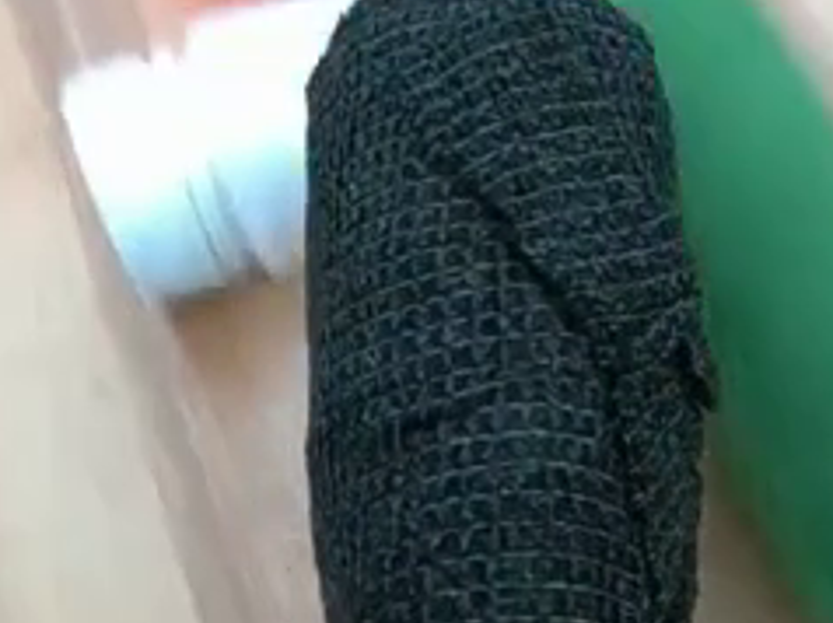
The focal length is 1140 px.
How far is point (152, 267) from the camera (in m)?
0.173
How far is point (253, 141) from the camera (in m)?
0.167
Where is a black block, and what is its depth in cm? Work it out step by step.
Pixel: (488, 435)
Edges: (313, 500), (702, 493)
Apparent size = sqrt((702 - 313)^2 + (500 - 493)^2) = 389 px
Physical size: about 3.6 cm
Distance = focal length * physical size / apparent size = 1140 * 3.6 / 389 = 10.6 cm
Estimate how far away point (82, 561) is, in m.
0.179
